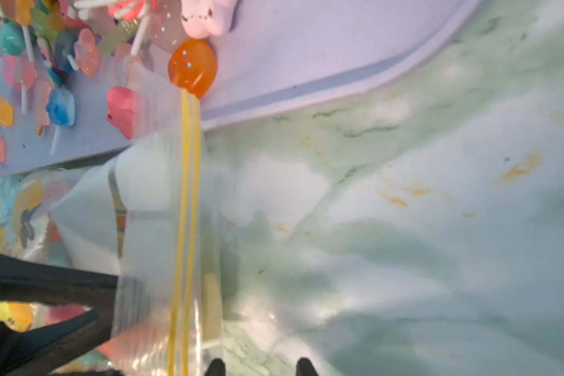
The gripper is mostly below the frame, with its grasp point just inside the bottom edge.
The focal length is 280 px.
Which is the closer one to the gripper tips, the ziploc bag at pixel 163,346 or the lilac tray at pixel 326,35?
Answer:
the ziploc bag
